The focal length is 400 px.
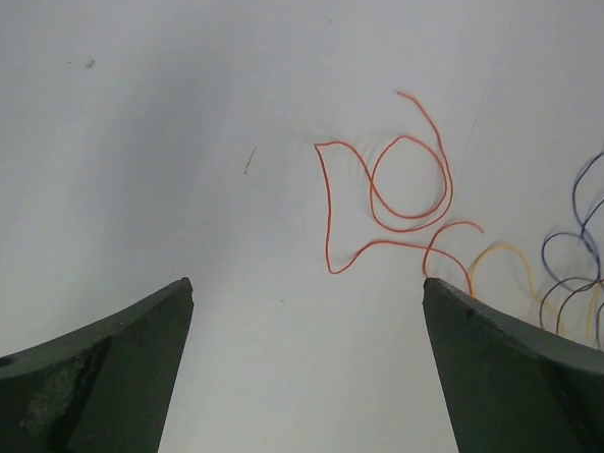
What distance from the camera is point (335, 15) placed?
14.09 inches

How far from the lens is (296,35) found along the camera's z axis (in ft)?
1.143

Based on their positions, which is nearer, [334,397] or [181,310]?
[181,310]

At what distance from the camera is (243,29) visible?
1.105ft

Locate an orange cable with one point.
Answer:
(503, 244)

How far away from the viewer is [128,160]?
315mm

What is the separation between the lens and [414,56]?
0.379 metres

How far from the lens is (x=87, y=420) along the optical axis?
80 millimetres

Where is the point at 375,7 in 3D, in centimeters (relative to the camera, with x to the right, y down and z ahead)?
(6.8, -20.2, 36.8)

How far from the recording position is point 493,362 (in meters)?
0.092

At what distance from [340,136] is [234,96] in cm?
9.8

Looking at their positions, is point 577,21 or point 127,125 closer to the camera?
point 127,125

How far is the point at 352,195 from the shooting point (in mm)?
364

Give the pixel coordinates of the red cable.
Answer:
(389,192)

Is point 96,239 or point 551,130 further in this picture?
point 551,130

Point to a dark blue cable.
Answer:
[574,191]

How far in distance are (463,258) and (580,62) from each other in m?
0.260

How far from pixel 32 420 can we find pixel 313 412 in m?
0.329

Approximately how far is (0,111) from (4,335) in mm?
164

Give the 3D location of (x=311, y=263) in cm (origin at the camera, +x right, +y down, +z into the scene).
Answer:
(0.8, 3.3, 35.5)
